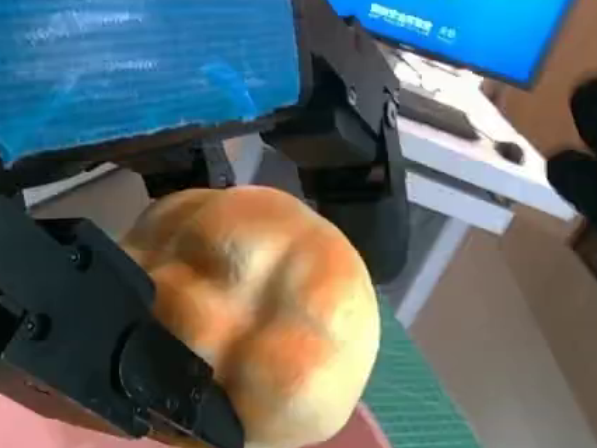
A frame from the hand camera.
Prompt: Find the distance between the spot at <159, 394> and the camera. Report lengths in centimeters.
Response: I'd say 9.9 centimetres.

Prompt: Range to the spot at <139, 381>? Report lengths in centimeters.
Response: I'd say 9.3 centimetres.

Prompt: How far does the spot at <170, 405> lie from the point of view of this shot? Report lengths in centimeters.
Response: Looks like 10.3 centimetres.

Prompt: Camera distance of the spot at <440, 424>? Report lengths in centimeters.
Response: Looks like 43.8 centimetres.

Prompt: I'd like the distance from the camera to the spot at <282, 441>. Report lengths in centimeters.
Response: Its depth is about 12.2 centimetres.

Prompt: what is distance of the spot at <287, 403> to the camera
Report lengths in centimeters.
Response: Close to 11.2 centimetres.

